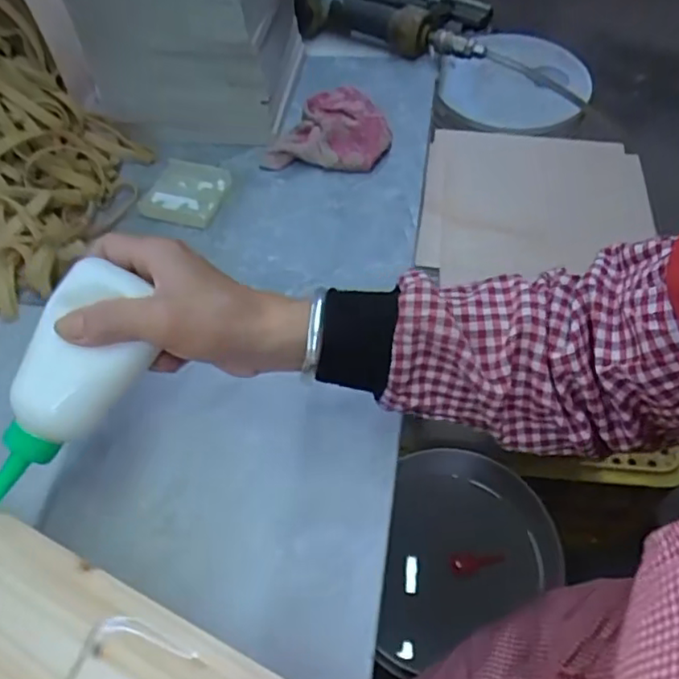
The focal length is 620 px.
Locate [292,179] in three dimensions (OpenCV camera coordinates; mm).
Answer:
(-47, -162, 619)

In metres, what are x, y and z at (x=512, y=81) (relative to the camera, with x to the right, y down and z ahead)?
(0.334, -0.499, 1.176)

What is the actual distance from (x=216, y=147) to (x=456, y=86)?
63.4 cm

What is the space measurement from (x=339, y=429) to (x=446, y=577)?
808mm

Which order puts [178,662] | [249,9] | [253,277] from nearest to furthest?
[178,662] < [253,277] < [249,9]

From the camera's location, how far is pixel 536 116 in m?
1.262

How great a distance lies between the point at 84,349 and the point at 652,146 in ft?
5.660

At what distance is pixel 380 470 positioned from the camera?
0.433 m

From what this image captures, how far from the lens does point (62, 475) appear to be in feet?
1.432

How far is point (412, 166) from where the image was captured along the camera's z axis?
0.614 metres

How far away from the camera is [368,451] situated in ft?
1.446

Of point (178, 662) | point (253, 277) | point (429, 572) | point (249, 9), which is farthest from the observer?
point (429, 572)

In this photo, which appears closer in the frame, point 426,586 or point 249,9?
point 249,9

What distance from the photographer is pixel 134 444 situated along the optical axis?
0.458 m

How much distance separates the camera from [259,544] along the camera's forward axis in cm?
42.2

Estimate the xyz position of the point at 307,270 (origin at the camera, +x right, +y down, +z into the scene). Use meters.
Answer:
(-0.028, -0.061, 0.547)

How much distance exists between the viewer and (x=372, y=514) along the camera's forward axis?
0.421 m

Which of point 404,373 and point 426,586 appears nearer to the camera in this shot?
point 404,373

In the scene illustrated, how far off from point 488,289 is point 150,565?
0.282 metres

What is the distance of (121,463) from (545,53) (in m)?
1.132

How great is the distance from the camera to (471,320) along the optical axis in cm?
36.4

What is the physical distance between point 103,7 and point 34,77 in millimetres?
112

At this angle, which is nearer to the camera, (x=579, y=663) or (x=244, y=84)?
(x=579, y=663)
